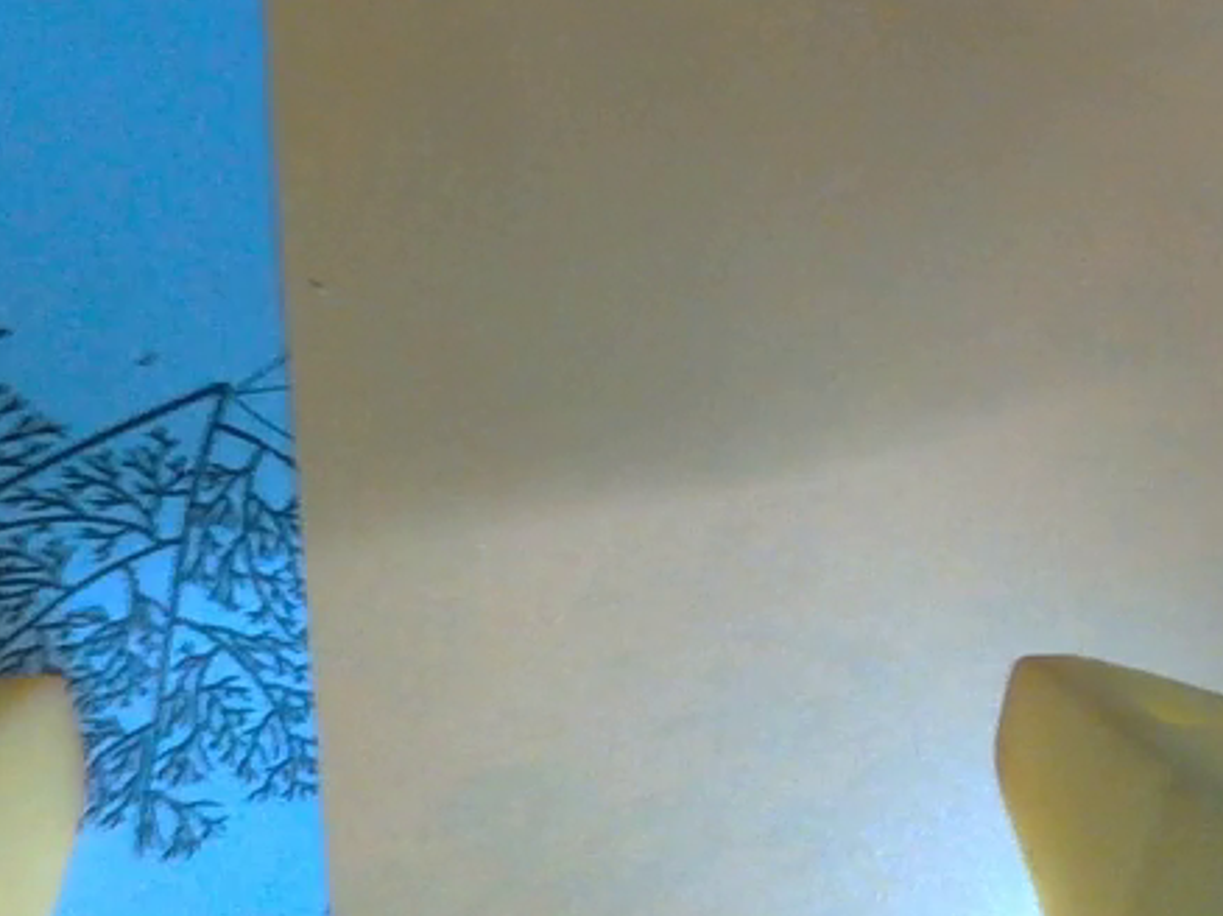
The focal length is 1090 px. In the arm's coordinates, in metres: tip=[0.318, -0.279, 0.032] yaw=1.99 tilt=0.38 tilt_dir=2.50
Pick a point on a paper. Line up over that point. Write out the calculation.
Paper: at (816, 210)
Where the gripper would land: (488, 634)
Gap right in the picture ≈ 0.033 m
Gap up in the picture ≈ 0.040 m
Picture right, in the arm's axes = (cos(yaw), sin(yaw)) = (cos(1.99), sin(1.99)) = (-0.407, 0.913)
Picture up, in the arm's axes = (-sin(yaw), cos(yaw)) = (-0.913, -0.407)
Move = gap right · picture right + gap up · picture up = 0.033 · (-0.407, 0.913) + 0.040 · (-0.913, -0.407) = (-0.050, 0.014) m
Goal = tip + move = (0.318, -0.279) + (-0.050, 0.014) = (0.268, -0.265) m
Length of the move = √((-0.050)² + 0.014²) = 0.052 m
Already lined up (within 0.02 m)? 0.052 ≥ 0.02, so no
